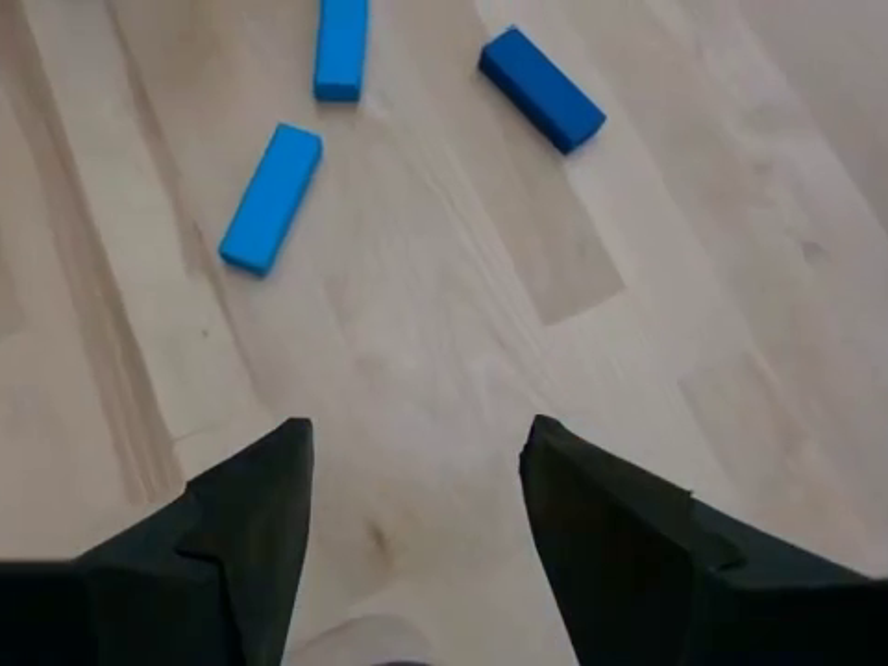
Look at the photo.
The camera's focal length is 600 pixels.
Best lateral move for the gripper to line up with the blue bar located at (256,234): left.
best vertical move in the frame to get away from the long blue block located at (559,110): down
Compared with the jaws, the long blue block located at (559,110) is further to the right in the image.
